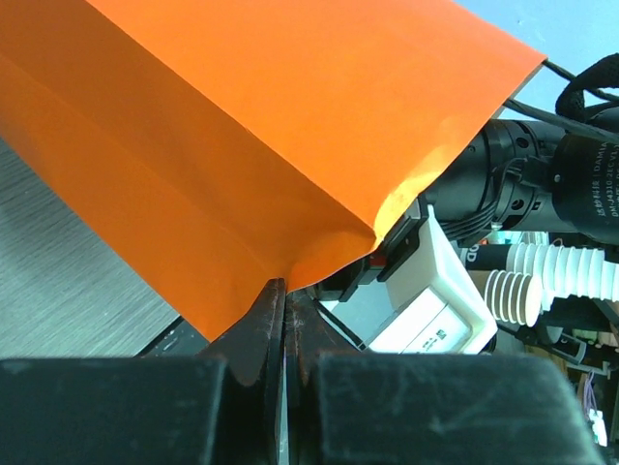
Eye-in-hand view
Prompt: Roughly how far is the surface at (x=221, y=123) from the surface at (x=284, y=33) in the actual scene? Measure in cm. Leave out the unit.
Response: 3.9

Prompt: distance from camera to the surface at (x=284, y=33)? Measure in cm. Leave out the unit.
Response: 13.5

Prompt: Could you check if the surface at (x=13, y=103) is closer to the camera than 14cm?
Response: no

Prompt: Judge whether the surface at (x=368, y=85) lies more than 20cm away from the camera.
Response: no

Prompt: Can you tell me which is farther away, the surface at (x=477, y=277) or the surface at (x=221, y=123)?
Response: surface at (x=477, y=277)

